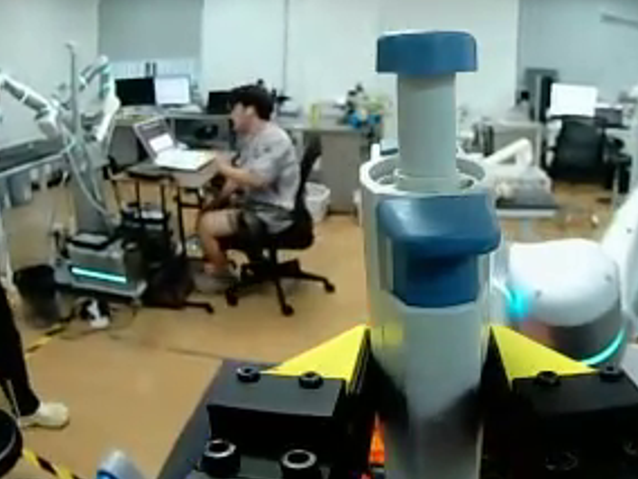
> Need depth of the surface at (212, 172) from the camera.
97.5 inches
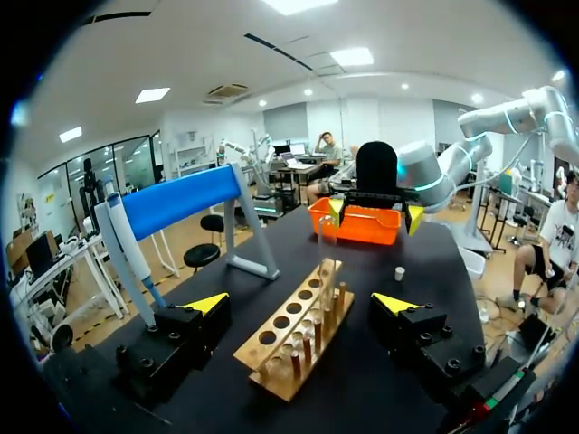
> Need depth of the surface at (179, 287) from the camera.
16.1 inches
